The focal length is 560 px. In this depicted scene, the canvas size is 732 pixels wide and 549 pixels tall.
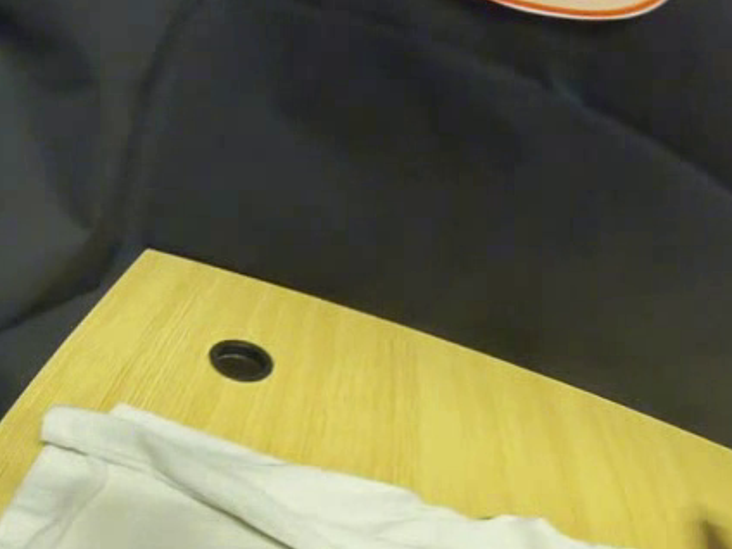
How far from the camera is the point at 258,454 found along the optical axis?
1.192ft

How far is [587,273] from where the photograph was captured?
1.657ft

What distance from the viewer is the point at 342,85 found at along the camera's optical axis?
17.56 inches

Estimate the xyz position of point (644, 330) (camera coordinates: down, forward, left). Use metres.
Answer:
(0.049, 0.527, -0.293)

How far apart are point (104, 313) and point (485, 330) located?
0.386 metres

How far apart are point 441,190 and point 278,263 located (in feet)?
0.629

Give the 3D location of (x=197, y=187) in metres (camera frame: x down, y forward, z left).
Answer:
(-0.104, 0.528, 0.162)

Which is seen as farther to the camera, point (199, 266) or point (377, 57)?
point (199, 266)

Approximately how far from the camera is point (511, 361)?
59.8 centimetres

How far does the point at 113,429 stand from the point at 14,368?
20.4 cm

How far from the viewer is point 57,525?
9.91 inches

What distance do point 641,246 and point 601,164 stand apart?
0.097m

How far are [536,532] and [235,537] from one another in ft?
0.755

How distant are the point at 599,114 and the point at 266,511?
421 mm

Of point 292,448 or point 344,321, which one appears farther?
point 344,321

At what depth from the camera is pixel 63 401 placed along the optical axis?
35.5 centimetres

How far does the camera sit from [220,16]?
0.415 meters

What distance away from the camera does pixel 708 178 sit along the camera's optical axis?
1.361 feet

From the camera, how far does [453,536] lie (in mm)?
343

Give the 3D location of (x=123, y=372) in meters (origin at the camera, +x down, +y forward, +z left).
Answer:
(0.083, 0.408, 0.195)
